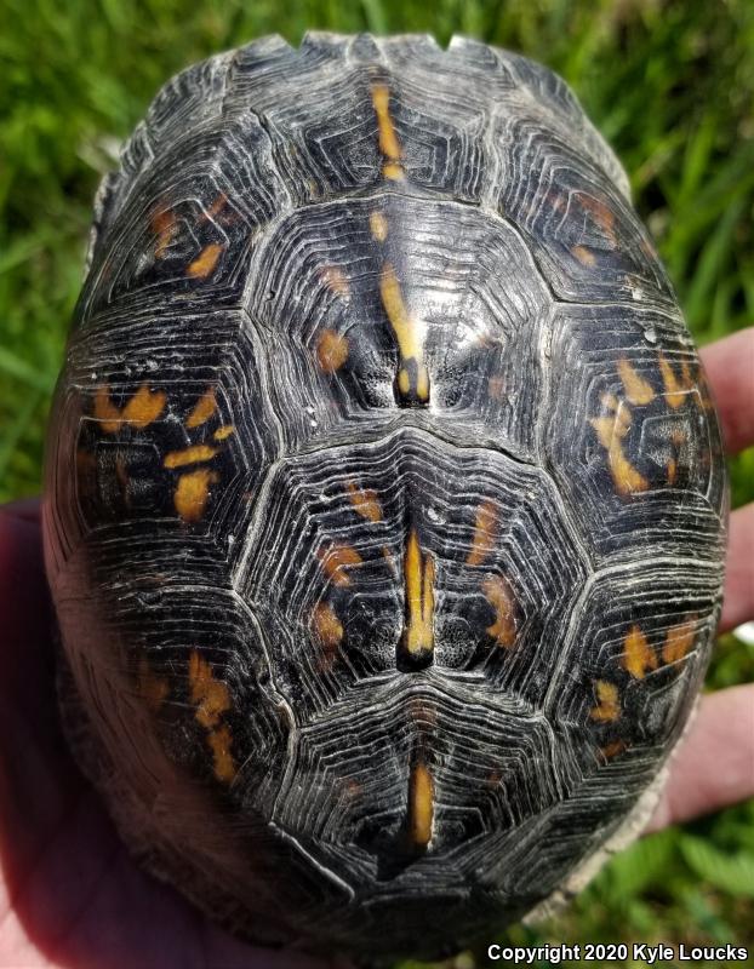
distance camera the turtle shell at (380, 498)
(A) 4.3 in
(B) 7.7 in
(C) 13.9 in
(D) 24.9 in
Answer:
B
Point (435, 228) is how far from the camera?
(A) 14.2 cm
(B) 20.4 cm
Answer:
B
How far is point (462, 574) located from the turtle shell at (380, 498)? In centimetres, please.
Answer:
1.6 cm.
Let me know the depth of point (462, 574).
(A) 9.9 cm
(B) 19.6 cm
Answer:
B
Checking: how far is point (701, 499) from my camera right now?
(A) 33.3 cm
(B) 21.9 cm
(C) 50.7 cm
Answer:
B
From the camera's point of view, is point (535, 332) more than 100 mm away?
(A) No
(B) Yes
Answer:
B
